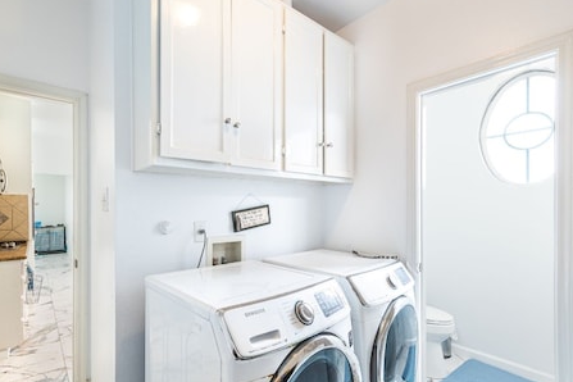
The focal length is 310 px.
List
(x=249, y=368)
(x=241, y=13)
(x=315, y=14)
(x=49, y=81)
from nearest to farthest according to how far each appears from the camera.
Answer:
(x=249, y=368) → (x=241, y=13) → (x=49, y=81) → (x=315, y=14)

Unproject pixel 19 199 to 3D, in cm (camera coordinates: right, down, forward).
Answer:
(-333, 11, 355)

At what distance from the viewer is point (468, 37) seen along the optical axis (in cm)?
178

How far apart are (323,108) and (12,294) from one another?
2.94 m

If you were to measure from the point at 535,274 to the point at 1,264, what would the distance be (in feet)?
13.7

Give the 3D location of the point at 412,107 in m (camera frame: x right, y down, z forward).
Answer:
(0.74, -0.49, 1.96)

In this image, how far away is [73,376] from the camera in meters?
1.82

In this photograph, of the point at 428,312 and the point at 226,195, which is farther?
the point at 428,312

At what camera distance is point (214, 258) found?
5.60ft

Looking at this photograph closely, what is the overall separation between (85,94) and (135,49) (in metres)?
0.83

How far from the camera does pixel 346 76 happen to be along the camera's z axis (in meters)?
2.19

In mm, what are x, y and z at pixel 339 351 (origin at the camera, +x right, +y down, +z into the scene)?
(193, 611, 1121)

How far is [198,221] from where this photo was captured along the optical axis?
5.39ft

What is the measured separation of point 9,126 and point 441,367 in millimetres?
5205

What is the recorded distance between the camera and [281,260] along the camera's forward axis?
1780mm

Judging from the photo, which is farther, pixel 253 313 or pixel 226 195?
pixel 226 195

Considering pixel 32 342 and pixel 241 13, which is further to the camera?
pixel 32 342

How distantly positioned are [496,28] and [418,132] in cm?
58

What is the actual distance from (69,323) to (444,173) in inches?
159

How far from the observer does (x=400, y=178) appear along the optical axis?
198cm

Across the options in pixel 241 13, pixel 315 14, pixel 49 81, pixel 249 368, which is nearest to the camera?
pixel 249 368

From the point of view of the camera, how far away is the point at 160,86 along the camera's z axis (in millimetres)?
1259

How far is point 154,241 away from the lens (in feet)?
4.80
